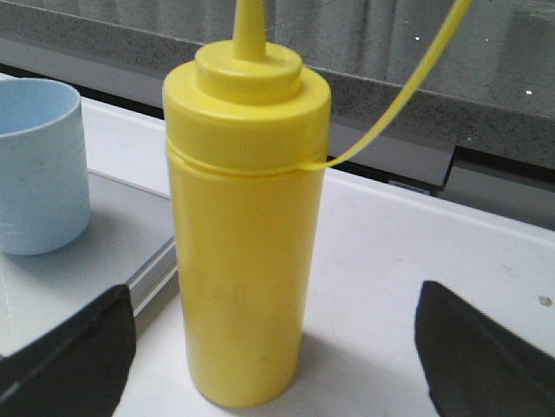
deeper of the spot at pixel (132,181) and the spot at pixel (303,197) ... The spot at pixel (132,181)
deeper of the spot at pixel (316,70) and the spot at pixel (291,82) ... The spot at pixel (316,70)
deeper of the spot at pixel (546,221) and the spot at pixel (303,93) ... The spot at pixel (546,221)
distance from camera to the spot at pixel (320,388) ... 9.2 inches
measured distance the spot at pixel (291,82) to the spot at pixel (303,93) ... 0.3 inches
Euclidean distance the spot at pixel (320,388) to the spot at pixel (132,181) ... 10.0 inches
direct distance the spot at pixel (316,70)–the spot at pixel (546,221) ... 9.5 inches
